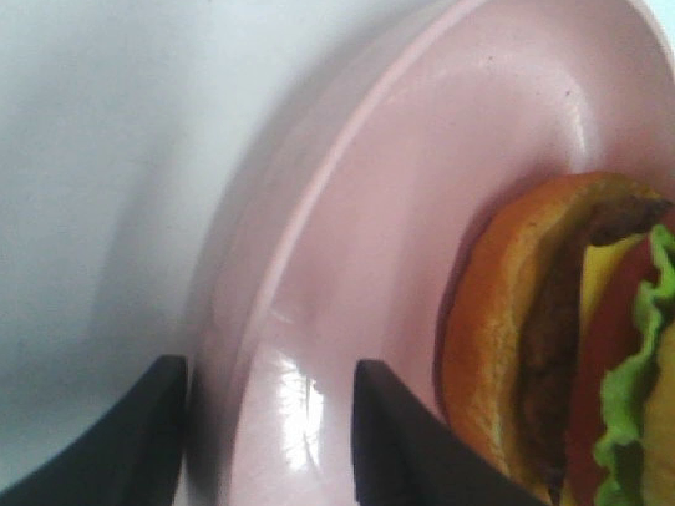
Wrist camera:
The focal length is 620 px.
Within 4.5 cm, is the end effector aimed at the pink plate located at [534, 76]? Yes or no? No
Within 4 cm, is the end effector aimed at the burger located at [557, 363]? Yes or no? No
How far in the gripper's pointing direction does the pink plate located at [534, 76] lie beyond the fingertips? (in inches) 3
